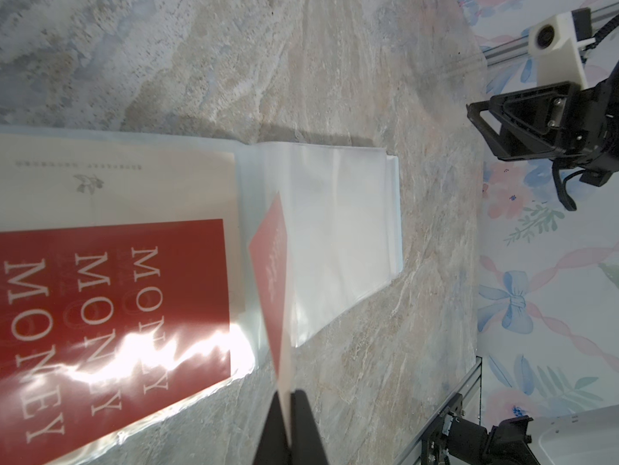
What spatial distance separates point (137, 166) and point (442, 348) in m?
0.581

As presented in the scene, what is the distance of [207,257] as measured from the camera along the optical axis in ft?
0.536

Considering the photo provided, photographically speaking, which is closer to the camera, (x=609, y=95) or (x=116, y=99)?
(x=116, y=99)

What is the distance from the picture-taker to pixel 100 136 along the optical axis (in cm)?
12.6

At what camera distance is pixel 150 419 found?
14.5 cm

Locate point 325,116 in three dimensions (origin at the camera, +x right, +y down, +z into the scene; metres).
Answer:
(0.014, -0.102, 0.275)

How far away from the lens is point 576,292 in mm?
673

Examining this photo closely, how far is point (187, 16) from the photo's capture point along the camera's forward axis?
17.3 cm

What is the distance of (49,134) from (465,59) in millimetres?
713

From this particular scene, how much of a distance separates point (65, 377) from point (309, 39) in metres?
0.277

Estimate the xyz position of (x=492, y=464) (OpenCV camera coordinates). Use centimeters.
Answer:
(28.7, 34.3, 47.4)

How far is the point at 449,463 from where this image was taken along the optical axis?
53.1cm

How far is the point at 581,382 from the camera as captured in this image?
659mm

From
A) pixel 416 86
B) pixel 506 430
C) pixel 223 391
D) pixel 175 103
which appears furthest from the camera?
pixel 506 430

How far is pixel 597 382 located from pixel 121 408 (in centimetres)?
88.2

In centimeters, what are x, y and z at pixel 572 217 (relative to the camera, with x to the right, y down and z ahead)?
(58.0, -3.2, 68.8)

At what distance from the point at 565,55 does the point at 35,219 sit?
0.481m

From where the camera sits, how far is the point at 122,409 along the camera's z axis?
135 mm

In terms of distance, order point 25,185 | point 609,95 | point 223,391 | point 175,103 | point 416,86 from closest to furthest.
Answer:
1. point 25,185
2. point 175,103
3. point 223,391
4. point 609,95
5. point 416,86

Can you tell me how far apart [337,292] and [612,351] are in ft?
2.344

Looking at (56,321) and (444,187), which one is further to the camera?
(444,187)

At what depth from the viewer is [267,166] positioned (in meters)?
0.194
